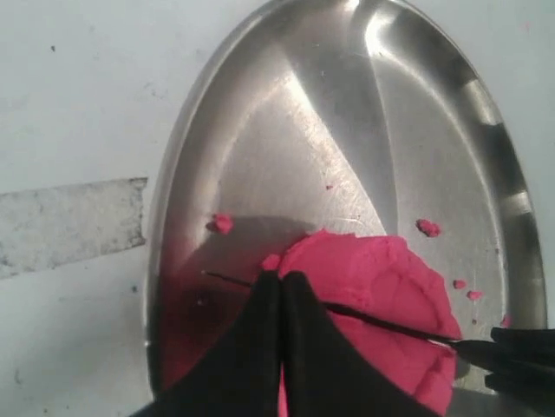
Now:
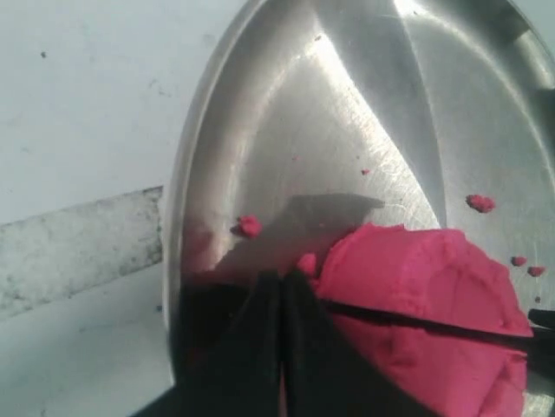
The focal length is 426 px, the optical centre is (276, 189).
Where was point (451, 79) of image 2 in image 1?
[408, 115]
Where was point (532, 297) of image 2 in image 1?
[470, 319]
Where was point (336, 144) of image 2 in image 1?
[305, 160]
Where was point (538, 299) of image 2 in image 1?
[474, 321]
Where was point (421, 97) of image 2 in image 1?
[382, 128]
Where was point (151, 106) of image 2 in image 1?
[143, 105]
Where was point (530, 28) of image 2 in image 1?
[477, 78]
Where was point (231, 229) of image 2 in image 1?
[207, 225]
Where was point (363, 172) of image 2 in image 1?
[327, 187]
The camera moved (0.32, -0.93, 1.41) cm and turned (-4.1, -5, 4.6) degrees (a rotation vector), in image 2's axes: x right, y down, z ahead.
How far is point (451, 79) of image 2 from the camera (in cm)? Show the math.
In image 1: (408, 115)
Lens distortion: small
Without the rotation = (408, 115) rotated by (4.1, 5, -4.6) degrees = (445, 68)
Parallax in y = 68 - 79 = -11 px
Pixels from centre = 68 - 189 = -121 px
Depth = (focal length * move down - pixels from centre * move ahead) / parallax = (426 * (-0.93) - (-121) * 1.41) / (-11) = (-396.18 - (-170.61)) / (-11) = -225.57 / (-11) = 20.5 cm
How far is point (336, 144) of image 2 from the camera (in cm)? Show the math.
In image 1: (305, 160)
Lens distortion: small
Without the rotation = (305, 160) rotated by (4.1, 5, -4.6) degrees = (339, 125)
Parallax in y = 125 - 144 = -19 px
Pixels from centre = 125 - 189 = -64 px
Depth = (focal length * move down - pixels from centre * move ahead) / parallax = (426 * (-0.93) - (-64) * 1.41) / (-19) = (-396.18 - (-90.24)) / (-19) = -305.94 / (-19) = 16.1 cm
